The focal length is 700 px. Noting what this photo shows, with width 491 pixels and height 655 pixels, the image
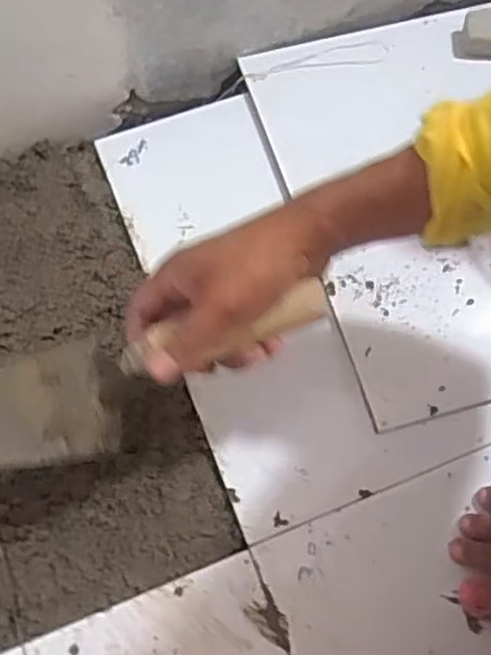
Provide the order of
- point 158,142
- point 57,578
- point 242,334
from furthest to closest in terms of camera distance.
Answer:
point 158,142 → point 57,578 → point 242,334

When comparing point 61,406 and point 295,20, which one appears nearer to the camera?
point 61,406

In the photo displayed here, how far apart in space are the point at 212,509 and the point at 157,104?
0.416 meters

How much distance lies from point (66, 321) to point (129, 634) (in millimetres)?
253

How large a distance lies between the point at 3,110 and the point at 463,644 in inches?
23.26

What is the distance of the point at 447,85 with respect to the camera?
0.707 meters

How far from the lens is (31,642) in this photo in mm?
510

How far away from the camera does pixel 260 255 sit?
1.436 ft

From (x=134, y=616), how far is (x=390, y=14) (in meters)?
0.630

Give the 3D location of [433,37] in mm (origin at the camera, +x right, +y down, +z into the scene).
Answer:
(195, -301, 720)

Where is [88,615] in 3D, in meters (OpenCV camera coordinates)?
(-0.113, 0.207, 0.518)

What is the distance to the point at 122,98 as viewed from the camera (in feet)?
2.285

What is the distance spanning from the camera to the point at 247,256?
44.2cm

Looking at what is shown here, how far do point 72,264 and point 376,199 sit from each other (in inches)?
12.03

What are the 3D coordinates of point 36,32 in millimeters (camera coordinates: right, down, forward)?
(-178, -253, 593)

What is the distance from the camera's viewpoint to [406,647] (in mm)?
507

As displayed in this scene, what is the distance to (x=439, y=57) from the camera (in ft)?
2.318

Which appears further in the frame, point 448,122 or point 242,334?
point 242,334

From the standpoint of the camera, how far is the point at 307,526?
0.538 metres

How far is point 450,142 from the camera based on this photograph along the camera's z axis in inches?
15.76

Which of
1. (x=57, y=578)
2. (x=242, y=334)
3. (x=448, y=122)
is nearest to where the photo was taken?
(x=448, y=122)

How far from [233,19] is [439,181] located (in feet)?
1.139
